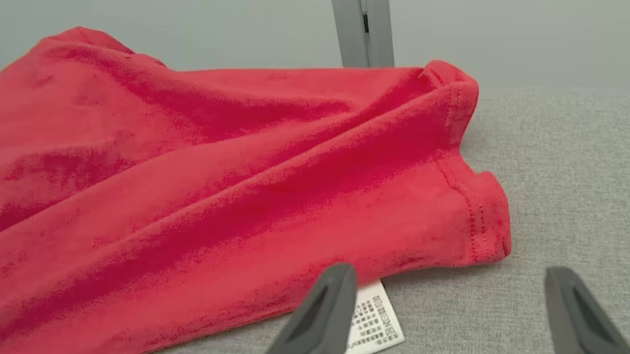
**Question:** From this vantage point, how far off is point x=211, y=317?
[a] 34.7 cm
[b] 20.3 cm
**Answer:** b

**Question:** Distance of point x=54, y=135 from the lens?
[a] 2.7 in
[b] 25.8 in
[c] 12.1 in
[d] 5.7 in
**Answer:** c

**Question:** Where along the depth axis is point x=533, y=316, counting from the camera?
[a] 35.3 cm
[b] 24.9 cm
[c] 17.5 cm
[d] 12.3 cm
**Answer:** c

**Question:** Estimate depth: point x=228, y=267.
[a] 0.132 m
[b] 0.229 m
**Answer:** b

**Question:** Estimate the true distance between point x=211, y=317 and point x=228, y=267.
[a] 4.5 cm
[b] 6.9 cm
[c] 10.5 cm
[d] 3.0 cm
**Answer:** d

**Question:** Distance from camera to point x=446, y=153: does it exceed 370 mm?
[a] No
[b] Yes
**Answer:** a

